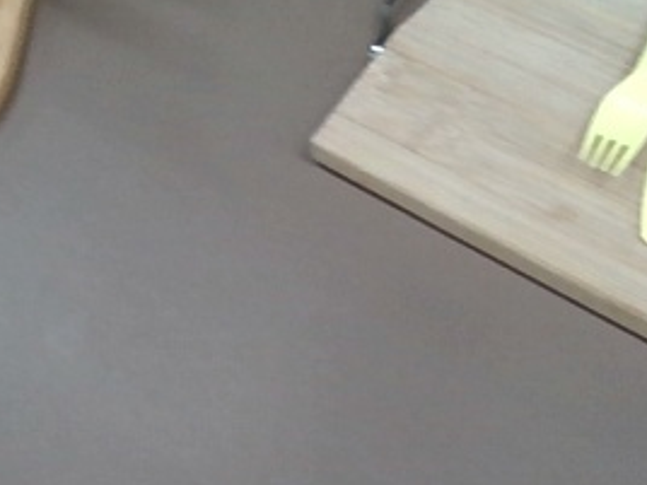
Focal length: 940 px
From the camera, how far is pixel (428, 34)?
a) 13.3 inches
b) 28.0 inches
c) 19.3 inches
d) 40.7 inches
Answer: c)
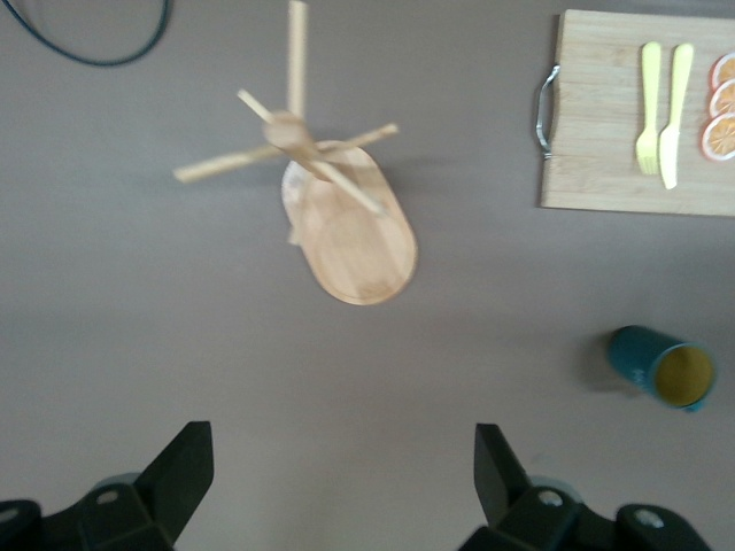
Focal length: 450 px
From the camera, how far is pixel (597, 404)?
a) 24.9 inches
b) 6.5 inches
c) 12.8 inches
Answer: a)
